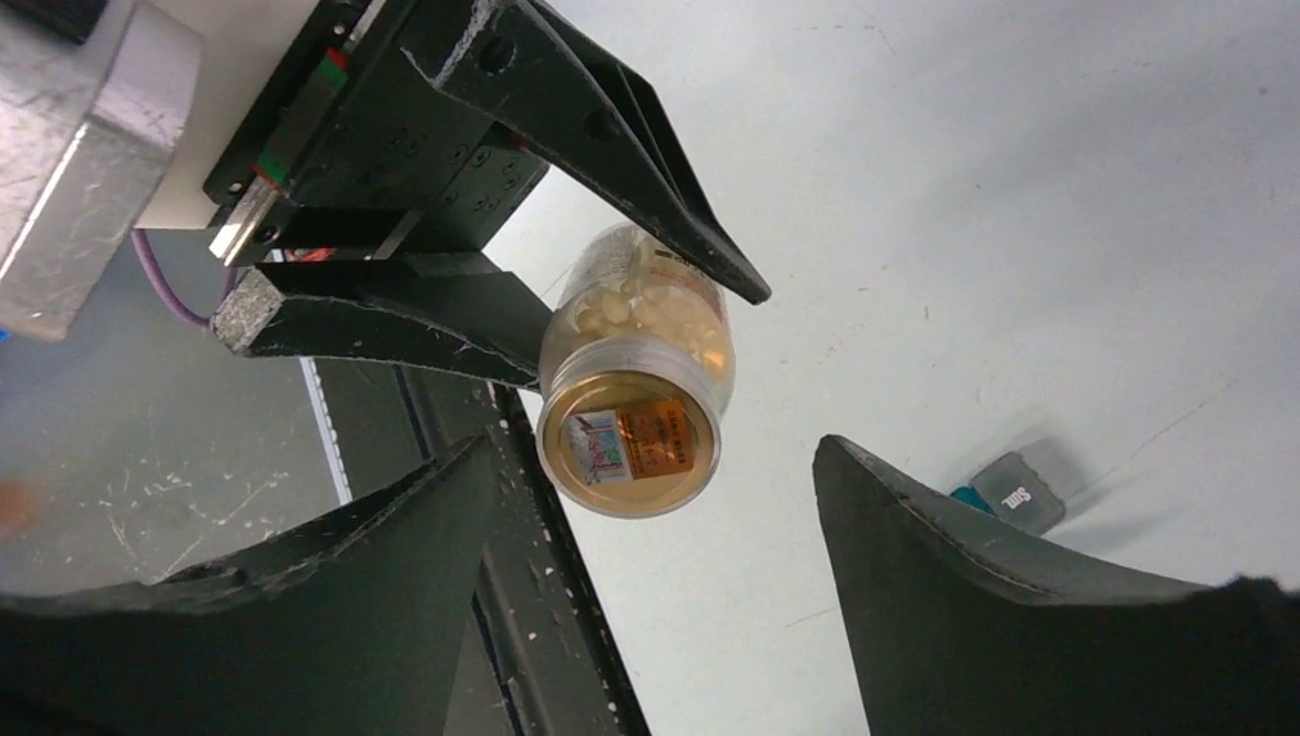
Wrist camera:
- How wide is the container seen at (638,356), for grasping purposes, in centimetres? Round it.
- about 5 centimetres
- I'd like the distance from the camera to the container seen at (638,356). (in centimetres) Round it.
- about 13 centimetres
